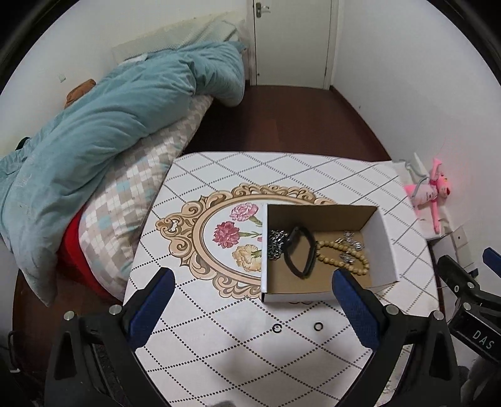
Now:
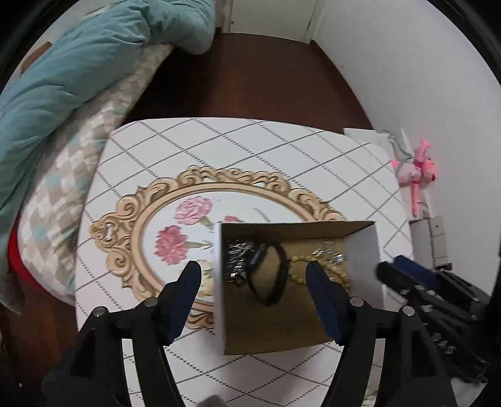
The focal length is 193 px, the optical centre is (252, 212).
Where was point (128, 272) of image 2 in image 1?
[188, 254]
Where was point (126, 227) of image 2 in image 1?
[190, 222]
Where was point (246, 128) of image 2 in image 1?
[280, 159]
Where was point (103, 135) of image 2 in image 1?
[167, 162]
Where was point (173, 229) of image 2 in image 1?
[228, 224]
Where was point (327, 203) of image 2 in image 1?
hidden
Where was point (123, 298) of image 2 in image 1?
[179, 274]
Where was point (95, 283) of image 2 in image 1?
[154, 263]
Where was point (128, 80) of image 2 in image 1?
[183, 123]
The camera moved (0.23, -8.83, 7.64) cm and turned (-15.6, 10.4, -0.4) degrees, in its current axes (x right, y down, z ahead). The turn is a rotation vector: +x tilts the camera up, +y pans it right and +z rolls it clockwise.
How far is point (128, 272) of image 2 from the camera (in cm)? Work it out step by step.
In image 1: (188, 254)
Lens distortion: too large to triangulate
Estimated depth ≈ 20.0 cm
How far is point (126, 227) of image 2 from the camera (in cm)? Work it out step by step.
In image 1: (190, 222)
Lens distortion: too large to triangulate
Estimated depth ≈ 21.7 cm
